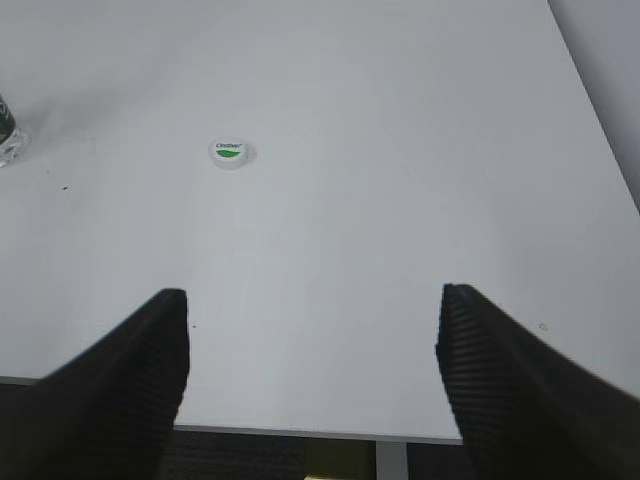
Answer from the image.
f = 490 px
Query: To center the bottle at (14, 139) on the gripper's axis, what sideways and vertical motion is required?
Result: 26.9 cm to the left, 4.5 cm down
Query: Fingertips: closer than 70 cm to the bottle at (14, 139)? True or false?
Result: true
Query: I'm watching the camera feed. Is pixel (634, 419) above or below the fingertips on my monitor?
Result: below
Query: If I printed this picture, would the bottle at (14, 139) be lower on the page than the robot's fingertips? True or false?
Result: false
